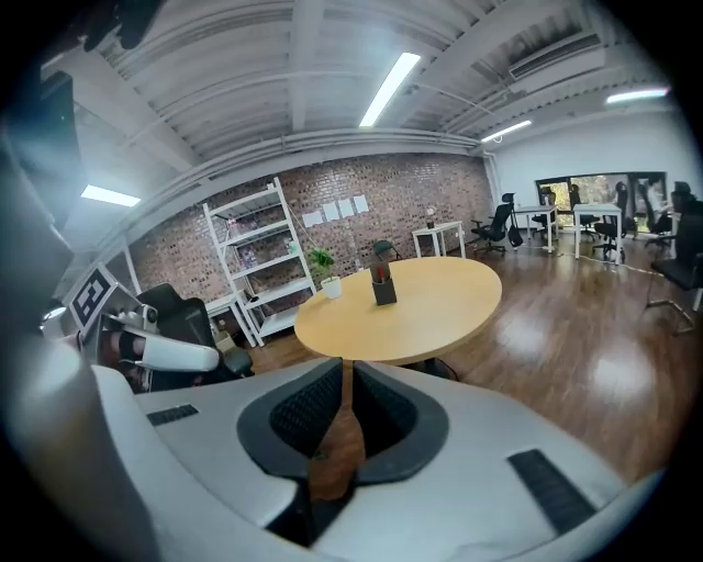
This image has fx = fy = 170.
The red marker @ 381,277 and the spot at 267,167 sit about 267 cm from each other.
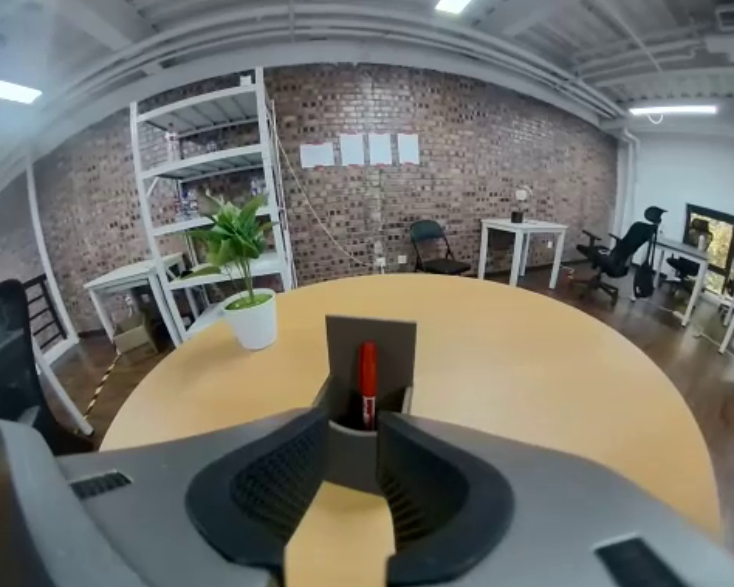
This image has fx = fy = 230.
The spot at 315,370 and the spot at 360,446 sit about 21 cm from each other.
